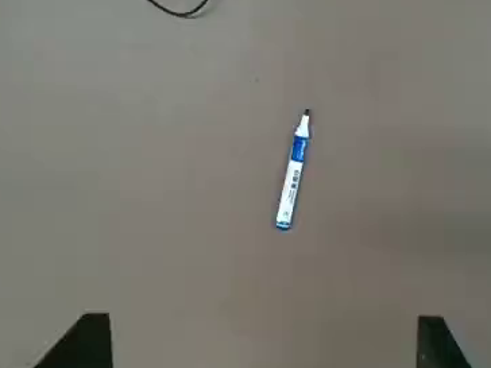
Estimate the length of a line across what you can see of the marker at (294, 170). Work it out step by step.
Physical span ~ 13.6 cm
Opposite edges: (282, 229), (307, 109)
Apparent span = sqrt((307 - 282)**2 + (229 - 109)**2) = 123 px
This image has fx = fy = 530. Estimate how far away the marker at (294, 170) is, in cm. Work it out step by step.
Distance = focal length * physical span / apparent span = 530 * 13.6 / 123 = 58.6 cm
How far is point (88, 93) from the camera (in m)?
0.586
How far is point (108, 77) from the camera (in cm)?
58.3
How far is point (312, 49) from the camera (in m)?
0.571
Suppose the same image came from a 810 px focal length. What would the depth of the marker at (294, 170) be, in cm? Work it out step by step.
Distance = focal length * physical span / apparent span = 810 * 13.6 / 123 = 89.6 cm
